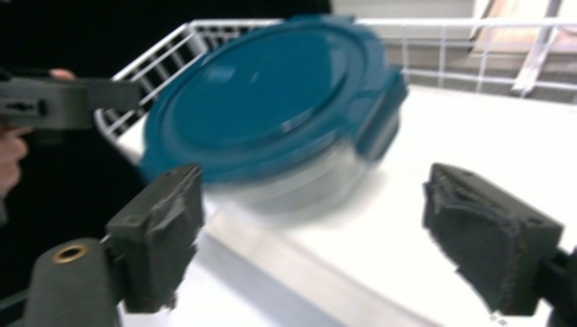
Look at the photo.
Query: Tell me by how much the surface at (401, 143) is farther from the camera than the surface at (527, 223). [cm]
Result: 37.8 centimetres
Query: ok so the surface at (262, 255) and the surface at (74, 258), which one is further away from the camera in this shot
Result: The surface at (262, 255)
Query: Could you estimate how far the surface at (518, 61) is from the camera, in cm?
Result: 50.1 centimetres
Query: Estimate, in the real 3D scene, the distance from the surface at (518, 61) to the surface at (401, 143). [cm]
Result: 27.0 centimetres
